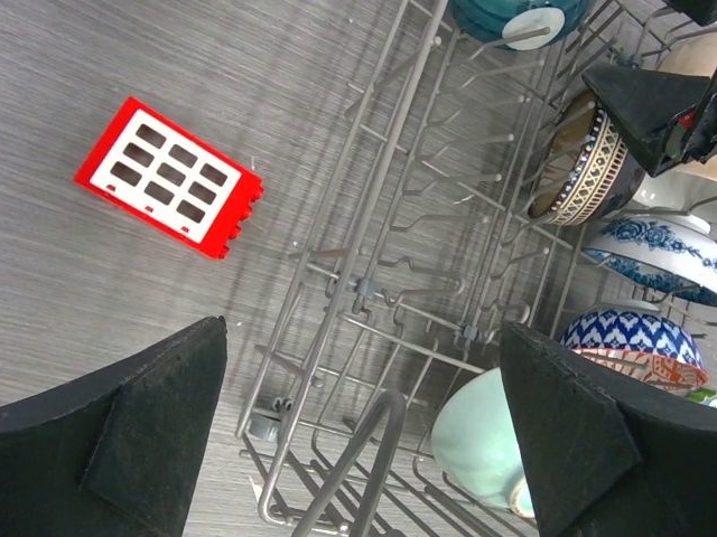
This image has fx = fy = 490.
Query: Pixel <602, 347> or pixel <456, 246>: which one is farther away from the camera?
Result: pixel <456, 246>
Query: From pixel <602, 347>, how far is pixel <350, 103>? (Unit: m) Digits only.
Result: 0.275
Query: How much distance lies between pixel <589, 52> and pixel <624, 124>, point to point? (Unit: m) Digits only.
Result: 0.224
Query: From the camera, how far is pixel <589, 52>? (Unit: m) Digits only.
Result: 0.481
Query: what is distance between pixel <577, 276> and pixel <455, 263>
(Unit: m) Digits only.
Result: 0.143
Query: Depth difference? pixel <455, 263> vs. pixel <624, 124>. (Unit: m) Digits only.
Result: 0.120
